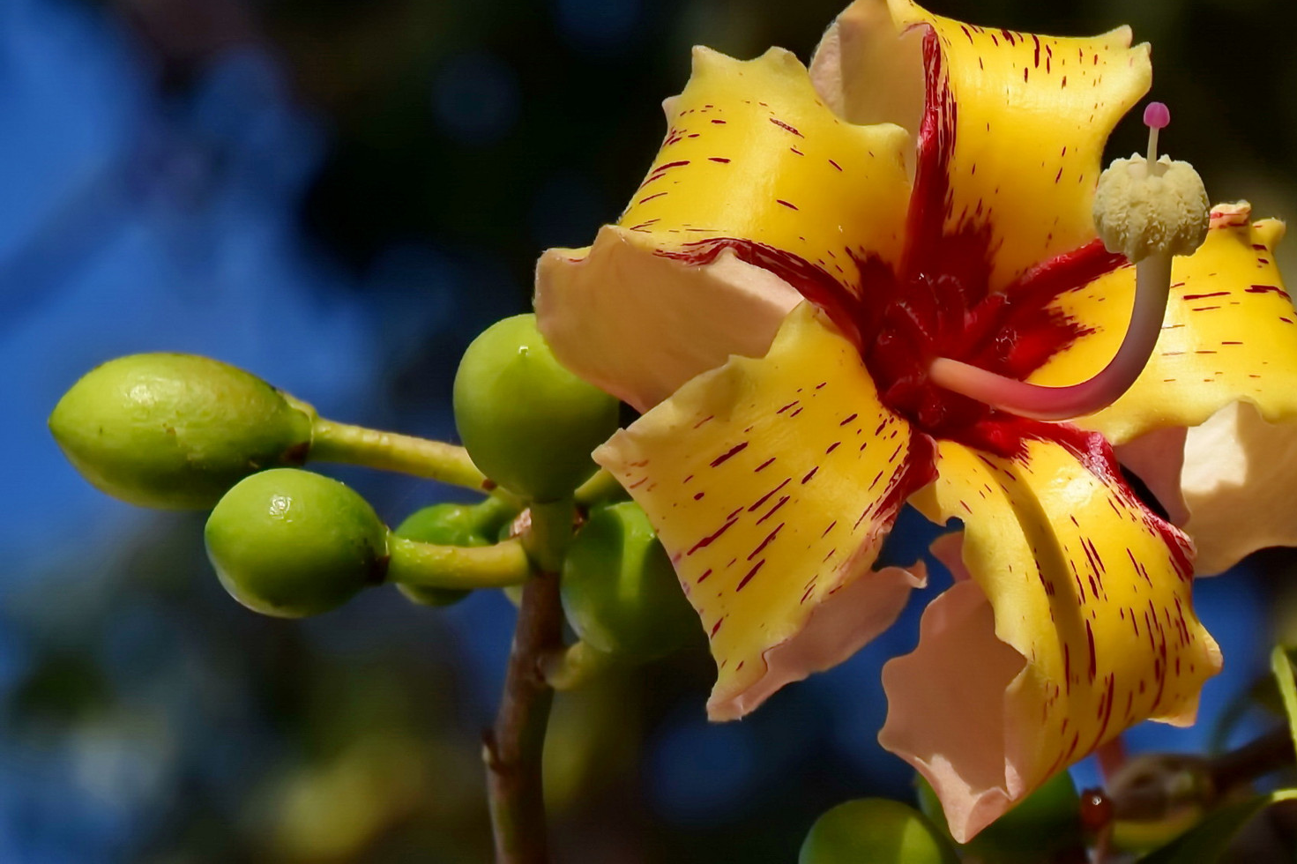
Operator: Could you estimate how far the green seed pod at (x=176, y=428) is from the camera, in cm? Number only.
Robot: 26.5
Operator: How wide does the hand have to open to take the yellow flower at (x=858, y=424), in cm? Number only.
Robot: 9.0
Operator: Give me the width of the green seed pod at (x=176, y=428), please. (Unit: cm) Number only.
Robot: 1.8
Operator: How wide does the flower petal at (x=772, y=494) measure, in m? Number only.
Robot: 0.031
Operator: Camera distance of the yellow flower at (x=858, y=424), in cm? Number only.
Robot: 23.8
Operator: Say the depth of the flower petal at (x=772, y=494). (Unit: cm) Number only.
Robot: 22.7
